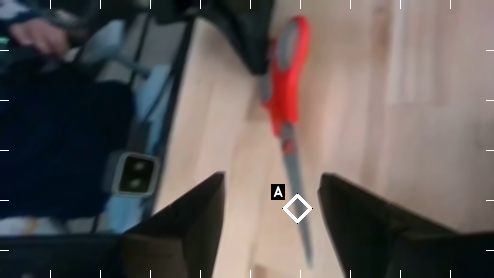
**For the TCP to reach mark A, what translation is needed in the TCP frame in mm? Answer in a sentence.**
In the tool frame, mark A is offset from the fingertips by 27 millimetres to the right, 71 millimetres down and 79 millimetres forward.

